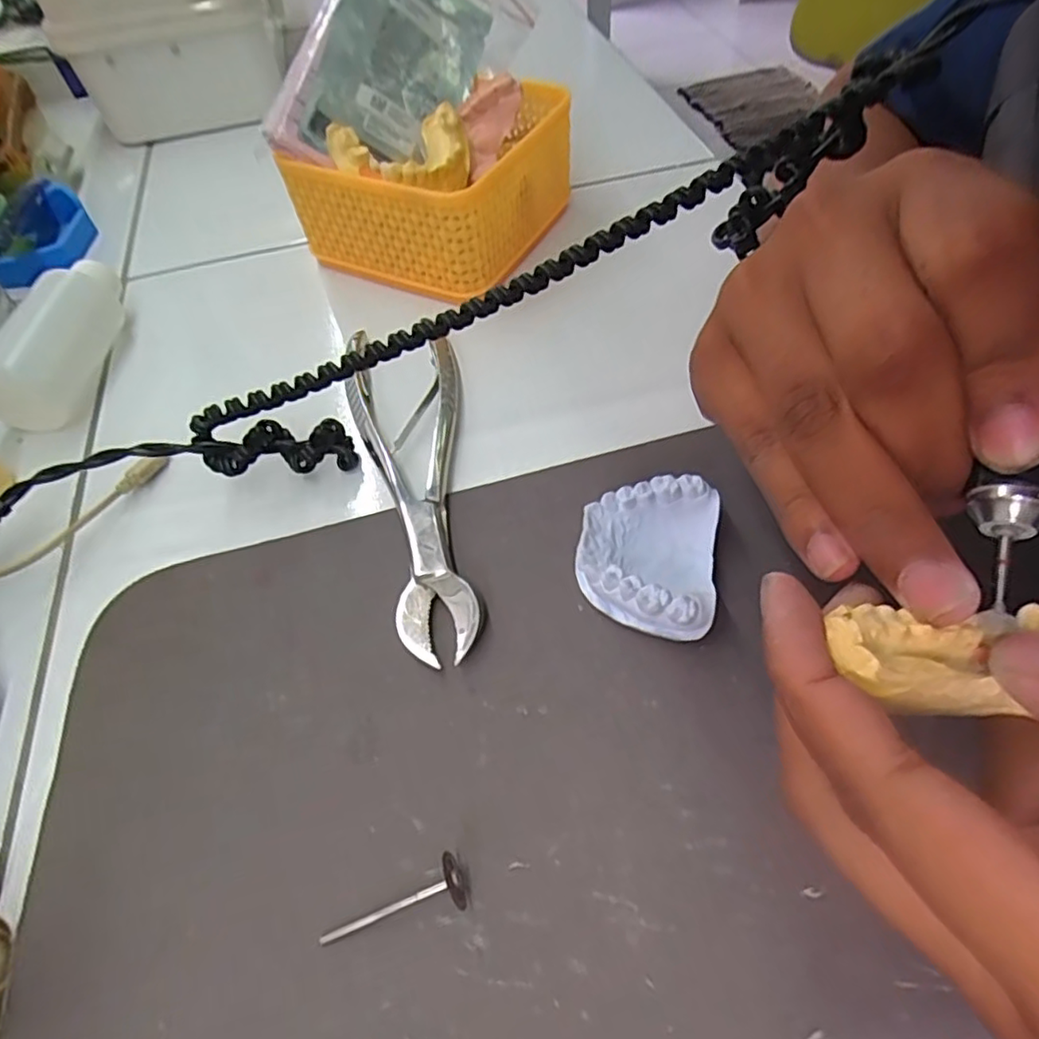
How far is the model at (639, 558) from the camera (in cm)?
24.0
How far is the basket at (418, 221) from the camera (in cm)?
37.6
